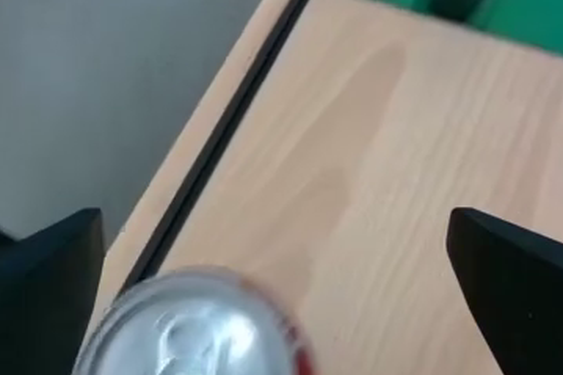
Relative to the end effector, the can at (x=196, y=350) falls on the left.
